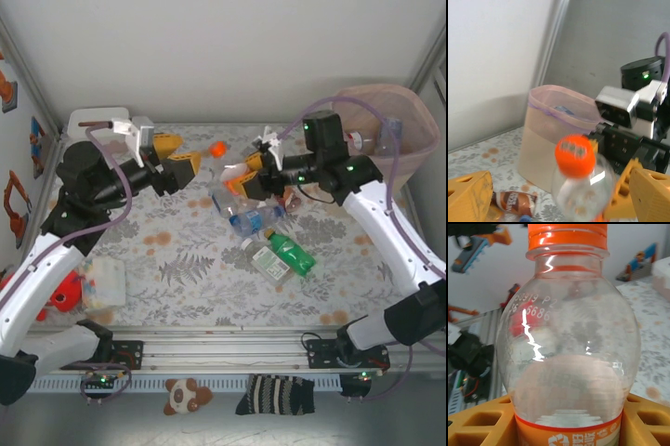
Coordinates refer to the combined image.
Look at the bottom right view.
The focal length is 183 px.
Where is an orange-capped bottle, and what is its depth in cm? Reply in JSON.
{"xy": [567, 354], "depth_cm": 5.3}
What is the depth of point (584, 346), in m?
0.054
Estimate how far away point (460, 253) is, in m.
0.609
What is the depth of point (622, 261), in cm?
74.9
